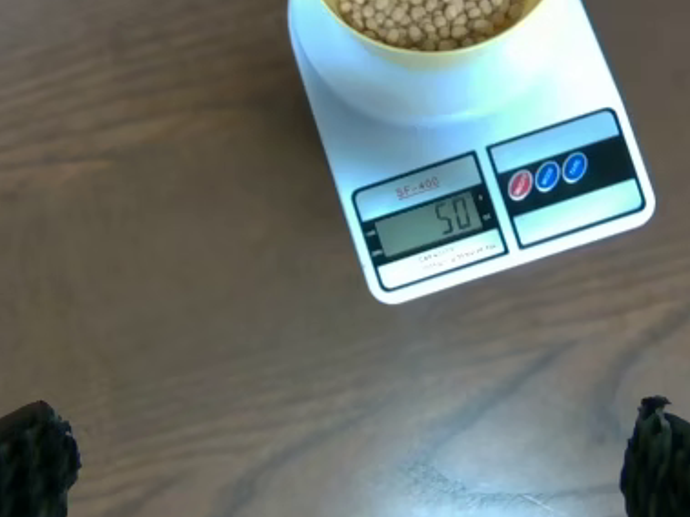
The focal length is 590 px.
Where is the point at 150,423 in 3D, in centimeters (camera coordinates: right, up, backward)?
(-10.7, -9.0, -32.8)

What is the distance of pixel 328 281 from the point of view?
1.067ft

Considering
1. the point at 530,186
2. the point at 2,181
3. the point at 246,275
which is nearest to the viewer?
the point at 530,186

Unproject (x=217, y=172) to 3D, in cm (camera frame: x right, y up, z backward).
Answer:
(-7.3, 5.0, -33.9)

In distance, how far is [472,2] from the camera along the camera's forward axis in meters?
0.279

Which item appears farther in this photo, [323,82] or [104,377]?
[104,377]

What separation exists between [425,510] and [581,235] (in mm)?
162

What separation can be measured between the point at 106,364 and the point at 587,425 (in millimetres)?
261

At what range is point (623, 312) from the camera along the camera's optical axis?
305 millimetres

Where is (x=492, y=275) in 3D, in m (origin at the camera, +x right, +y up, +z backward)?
(0.079, -0.009, -0.315)

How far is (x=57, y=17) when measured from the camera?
0.363 meters

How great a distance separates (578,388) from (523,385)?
28 mm

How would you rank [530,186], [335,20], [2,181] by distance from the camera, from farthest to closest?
[2,181] > [530,186] > [335,20]

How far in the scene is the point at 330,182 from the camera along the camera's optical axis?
33.1 centimetres

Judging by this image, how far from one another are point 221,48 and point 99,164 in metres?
0.100

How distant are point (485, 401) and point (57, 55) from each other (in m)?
0.323

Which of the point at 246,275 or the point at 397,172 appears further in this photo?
the point at 246,275

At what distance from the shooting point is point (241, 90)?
1.126 ft

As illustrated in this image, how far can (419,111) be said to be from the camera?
0.953ft

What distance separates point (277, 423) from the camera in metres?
0.320

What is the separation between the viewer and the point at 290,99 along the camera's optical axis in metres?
0.339

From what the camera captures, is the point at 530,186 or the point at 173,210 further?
the point at 173,210

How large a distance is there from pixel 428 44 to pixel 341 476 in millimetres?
222
